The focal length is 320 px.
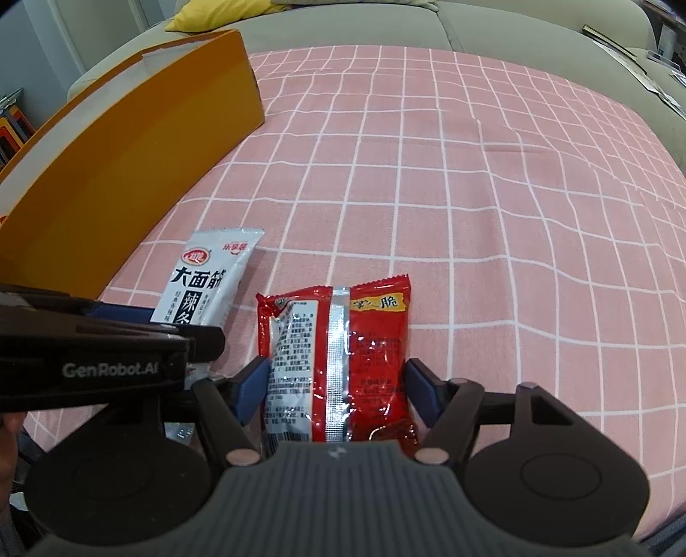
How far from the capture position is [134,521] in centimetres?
3.4

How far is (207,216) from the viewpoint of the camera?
9.53 inches

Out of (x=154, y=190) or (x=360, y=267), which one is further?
(x=154, y=190)

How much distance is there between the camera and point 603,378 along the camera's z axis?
0.142 metres

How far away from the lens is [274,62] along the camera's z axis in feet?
1.328

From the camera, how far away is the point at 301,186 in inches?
9.68

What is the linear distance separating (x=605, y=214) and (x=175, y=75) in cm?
38.0

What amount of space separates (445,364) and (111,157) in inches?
10.57

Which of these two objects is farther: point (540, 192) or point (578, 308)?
point (540, 192)

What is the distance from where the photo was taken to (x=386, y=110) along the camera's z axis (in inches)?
11.45

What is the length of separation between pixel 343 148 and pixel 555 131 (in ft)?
0.788

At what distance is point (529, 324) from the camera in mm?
164

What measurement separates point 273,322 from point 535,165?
0.258 m

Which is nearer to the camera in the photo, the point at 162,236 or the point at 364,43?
the point at 162,236

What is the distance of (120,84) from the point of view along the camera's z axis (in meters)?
0.284

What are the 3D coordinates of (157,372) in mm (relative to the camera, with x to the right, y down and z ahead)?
(-54, 25, 82)

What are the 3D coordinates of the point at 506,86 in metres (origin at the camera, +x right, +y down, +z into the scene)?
(0.223, -0.266, 0.312)

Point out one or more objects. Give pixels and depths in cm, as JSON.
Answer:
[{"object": "red snack packet", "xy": [343, 364], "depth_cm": 12.5}, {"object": "pink checked cloth", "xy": [472, 193], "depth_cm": 22.1}]
